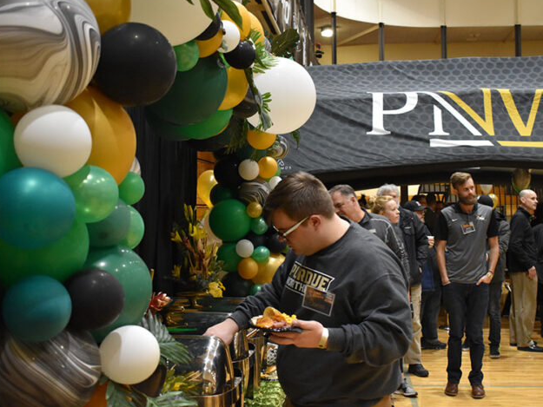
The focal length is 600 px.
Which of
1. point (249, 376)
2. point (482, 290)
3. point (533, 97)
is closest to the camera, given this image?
point (249, 376)

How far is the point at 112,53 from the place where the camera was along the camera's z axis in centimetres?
120

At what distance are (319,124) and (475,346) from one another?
230 centimetres

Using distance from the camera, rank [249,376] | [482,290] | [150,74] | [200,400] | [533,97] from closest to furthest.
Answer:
[150,74], [200,400], [249,376], [482,290], [533,97]

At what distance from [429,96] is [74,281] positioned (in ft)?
15.7

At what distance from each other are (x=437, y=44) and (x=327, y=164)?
8.60 metres

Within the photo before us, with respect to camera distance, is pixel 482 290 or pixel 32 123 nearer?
pixel 32 123

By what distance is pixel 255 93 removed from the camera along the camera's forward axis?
226cm

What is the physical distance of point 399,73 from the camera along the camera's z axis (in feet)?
19.3

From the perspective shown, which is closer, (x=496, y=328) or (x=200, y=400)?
(x=200, y=400)

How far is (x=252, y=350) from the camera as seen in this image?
9.65 ft

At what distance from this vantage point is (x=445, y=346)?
20.6 feet

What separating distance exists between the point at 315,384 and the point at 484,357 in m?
4.59

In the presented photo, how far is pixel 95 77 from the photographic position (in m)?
1.23

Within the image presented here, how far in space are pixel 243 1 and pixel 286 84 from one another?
0.42 meters

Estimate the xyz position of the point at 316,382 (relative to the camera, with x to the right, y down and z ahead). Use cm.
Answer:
(13, 51, 171)

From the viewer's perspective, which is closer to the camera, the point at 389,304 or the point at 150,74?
the point at 150,74

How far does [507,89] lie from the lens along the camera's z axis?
17.8 ft

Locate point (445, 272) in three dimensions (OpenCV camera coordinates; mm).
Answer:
(1268, 501, 4336)

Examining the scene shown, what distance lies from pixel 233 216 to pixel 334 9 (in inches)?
308

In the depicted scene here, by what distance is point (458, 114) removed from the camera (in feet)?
17.5

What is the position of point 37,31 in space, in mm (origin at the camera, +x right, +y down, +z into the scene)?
(-391, -288, 1021)

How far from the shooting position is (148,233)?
347cm
